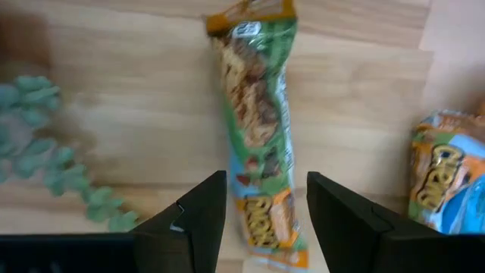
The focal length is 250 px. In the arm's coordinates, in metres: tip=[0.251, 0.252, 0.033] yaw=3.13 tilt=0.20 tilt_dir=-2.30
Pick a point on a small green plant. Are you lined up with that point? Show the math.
Small green plant: at (46, 144)
Spot straight below the gripper: (267, 181)
Error right in the picture: about -0.101 m
Error up in the picture: about 0.016 m
Picture right, in the arm's axes = (cos(yaw), sin(yaw)) = (cos(3.13), sin(3.13)) = (-1.000, 0.012)
Picture up, in the arm's axes = (-sin(yaw), cos(yaw)) = (-0.012, -1.000)
Move = error right * picture right + error up * picture up = -0.101 * (-1.000, 0.012) + 0.016 * (-0.012, -1.000) = (0.101, -0.017) m
New position = tip + move = (0.251, 0.252) + (0.101, -0.017) = (0.352, 0.235) m
Distance to move = sqrt(0.101^2 + (-0.017)^2) = 0.102 m
Lined up (within 0.02 m)? 0.102 >= 0.02, so no
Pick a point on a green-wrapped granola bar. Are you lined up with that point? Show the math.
Green-wrapped granola bar: at (256, 114)
Spot straight below the gripper: (267, 181)
Error right in the picture: about -0.005 m
Error up in the picture: about 0.030 m
Picture right, in the arm's axes = (cos(yaw), sin(yaw)) = (cos(3.13), sin(3.13)) = (-1.000, 0.012)
Picture up, in the arm's axes = (-sin(yaw), cos(yaw)) = (-0.012, -1.000)
Move = error right * picture right + error up * picture up = -0.005 * (-1.000, 0.012) + 0.030 * (-0.012, -1.000) = (0.005, -0.030) m
New position = tip + move = (0.251, 0.252) + (0.005, -0.030) = (0.256, 0.222) m
Distance to move = sqrt(0.005^2 + (-0.030)^2) = 0.030 m
Lined up (within 0.02 m)? 0.030 >= 0.02, so no
